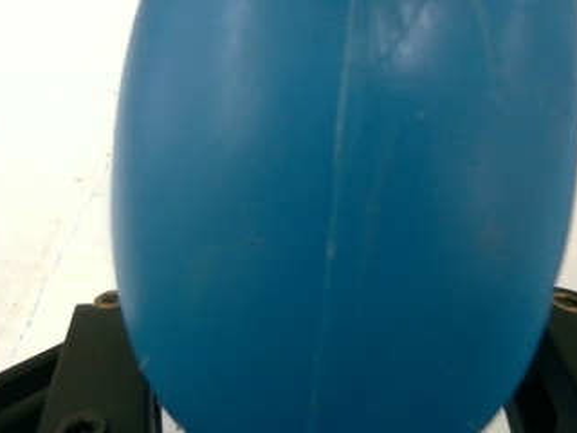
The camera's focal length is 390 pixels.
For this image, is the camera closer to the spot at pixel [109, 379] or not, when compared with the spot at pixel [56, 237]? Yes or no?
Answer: yes
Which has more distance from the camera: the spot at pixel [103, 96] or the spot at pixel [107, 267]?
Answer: the spot at pixel [103, 96]
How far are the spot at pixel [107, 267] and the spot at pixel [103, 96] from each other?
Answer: 12.7 centimeters
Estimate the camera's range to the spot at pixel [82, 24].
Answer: 29.7 centimeters
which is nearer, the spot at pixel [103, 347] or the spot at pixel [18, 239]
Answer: the spot at pixel [103, 347]
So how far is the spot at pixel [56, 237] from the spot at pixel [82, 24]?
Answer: 18.6 centimeters
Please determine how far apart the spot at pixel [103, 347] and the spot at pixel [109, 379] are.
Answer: 0.9 centimeters
